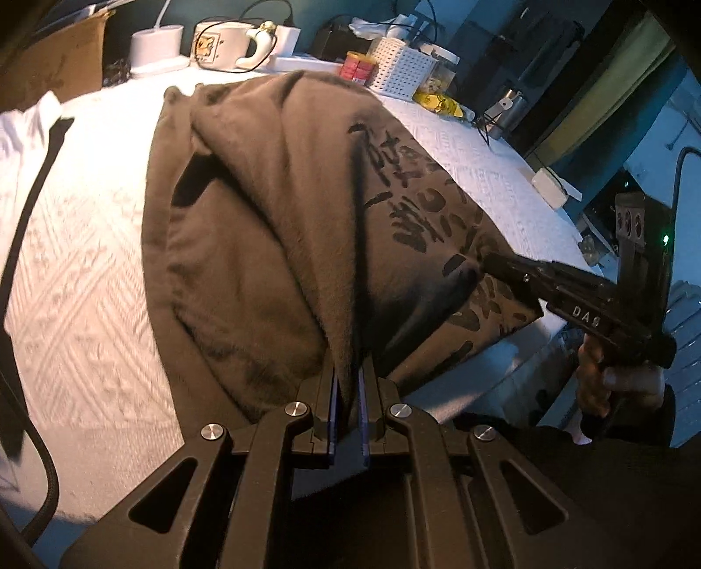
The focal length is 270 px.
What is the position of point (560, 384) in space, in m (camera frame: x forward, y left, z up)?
(1.229, -1.341, -0.600)

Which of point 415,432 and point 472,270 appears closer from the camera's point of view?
point 415,432

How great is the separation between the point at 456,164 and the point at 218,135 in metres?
0.32

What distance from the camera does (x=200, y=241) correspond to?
124 millimetres

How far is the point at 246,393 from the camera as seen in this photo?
0.335ft

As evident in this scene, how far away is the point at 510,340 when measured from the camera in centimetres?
19.7

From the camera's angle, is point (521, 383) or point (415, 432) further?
point (521, 383)

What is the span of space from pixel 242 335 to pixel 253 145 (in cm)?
11.7

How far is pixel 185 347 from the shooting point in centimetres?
10.4

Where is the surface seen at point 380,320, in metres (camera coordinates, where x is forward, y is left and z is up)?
(0.130, -0.016, -0.015)

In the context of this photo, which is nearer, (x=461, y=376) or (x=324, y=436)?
(x=324, y=436)

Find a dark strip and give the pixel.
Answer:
(30, 206)

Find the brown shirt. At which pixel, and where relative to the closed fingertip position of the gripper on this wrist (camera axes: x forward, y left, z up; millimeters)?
(263, 227), offset (10, 47, 69)

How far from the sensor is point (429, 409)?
0.14 m

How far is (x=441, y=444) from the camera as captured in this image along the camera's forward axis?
0.06 metres

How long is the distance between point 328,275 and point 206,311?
0.196 ft

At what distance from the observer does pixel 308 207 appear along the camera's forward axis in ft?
0.43

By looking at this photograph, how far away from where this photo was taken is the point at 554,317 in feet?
0.82

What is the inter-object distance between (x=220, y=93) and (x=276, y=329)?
223mm
